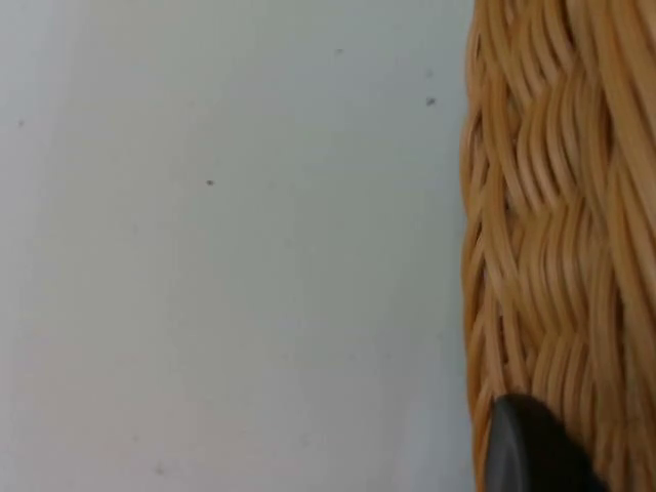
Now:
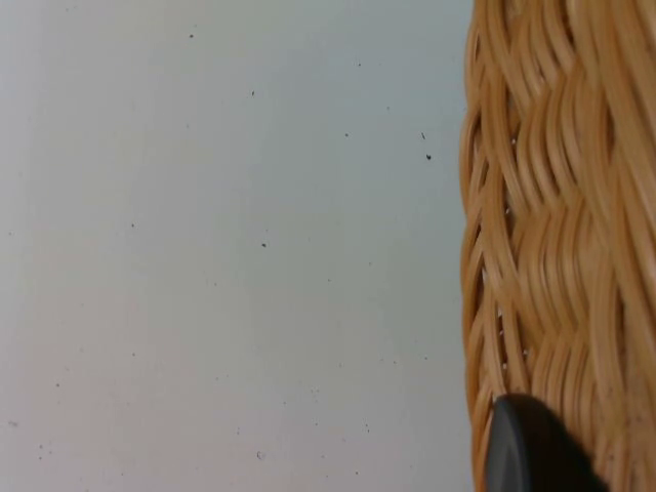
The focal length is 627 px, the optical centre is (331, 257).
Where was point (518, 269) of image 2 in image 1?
moved
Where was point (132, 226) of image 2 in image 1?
[39, 136]
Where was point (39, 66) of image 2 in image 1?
out of view
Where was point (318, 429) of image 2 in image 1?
[273, 449]
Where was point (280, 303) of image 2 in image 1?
[241, 275]
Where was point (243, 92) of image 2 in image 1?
out of view
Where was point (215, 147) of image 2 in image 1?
[174, 44]
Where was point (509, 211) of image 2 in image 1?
moved
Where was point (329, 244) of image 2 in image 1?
[313, 203]
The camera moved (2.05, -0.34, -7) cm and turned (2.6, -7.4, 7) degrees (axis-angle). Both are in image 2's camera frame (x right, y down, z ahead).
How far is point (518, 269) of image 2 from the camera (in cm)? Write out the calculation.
In image 1: it moved, so can't triangulate
Depth by eye ≈ 11.4 cm
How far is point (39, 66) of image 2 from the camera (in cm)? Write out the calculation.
In image 1: out of view, so can't triangulate
Depth by eye ≈ 24.3 cm
